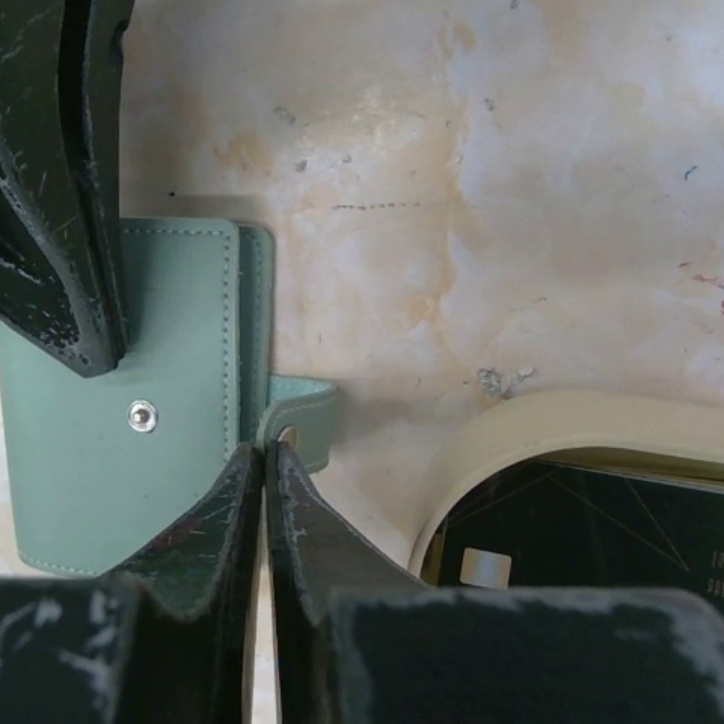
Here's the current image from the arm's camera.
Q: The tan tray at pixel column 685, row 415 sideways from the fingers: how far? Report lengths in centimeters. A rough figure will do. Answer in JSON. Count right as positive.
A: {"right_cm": 9}
